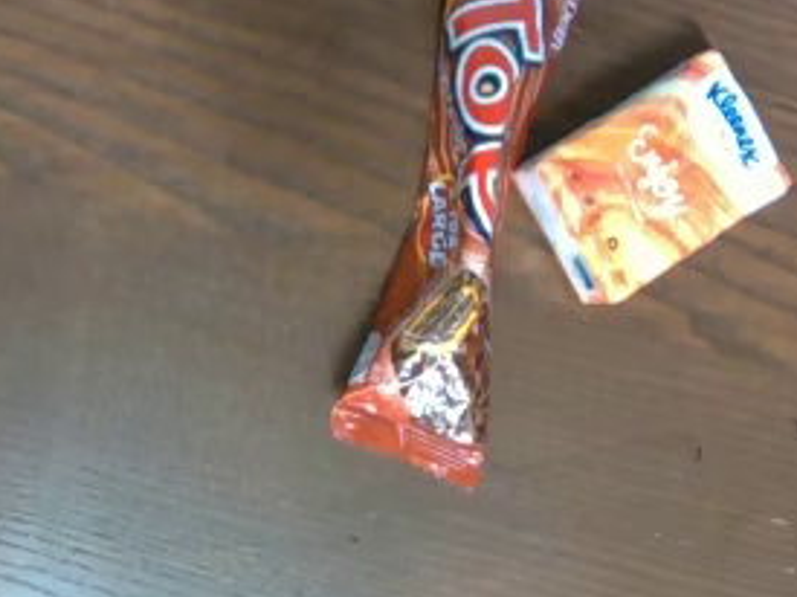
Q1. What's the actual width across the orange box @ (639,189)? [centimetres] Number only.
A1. 5.1

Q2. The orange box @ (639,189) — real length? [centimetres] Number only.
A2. 7.7

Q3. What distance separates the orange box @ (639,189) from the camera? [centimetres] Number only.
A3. 29.9

